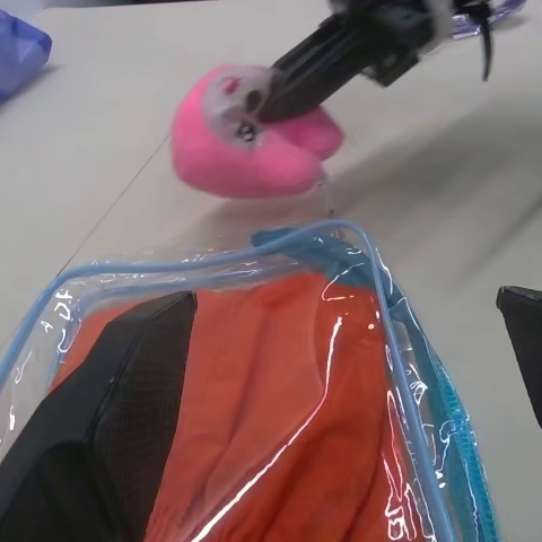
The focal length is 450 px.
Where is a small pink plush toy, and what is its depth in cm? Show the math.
Position in the image: (228, 155)
Edge pixels: (188, 96), (310, 189)
Size in the image = sqrt((310 - 188)^2 + (189 - 96)^2) = 153 px
Actual size: about 8.4 cm
Depth = focal length * actual size / size in the image = 450 * 8.4 / 153 = 24.7 cm
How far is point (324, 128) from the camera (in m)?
0.256
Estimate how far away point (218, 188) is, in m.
0.258
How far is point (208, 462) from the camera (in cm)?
17.0
